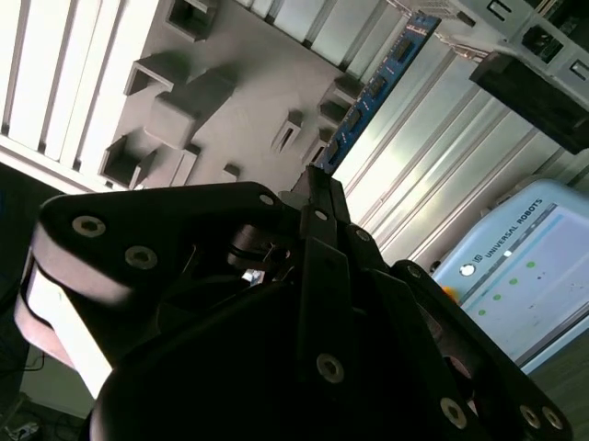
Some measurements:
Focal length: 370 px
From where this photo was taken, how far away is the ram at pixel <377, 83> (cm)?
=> 16.6 cm.
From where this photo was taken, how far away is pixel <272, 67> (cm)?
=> 34.0 cm.
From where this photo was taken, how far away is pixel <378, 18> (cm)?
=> 32.0 cm.
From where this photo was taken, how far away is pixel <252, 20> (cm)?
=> 32.1 cm.
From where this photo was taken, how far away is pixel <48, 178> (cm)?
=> 42.2 cm.
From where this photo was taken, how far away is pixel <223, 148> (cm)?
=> 38.4 cm.
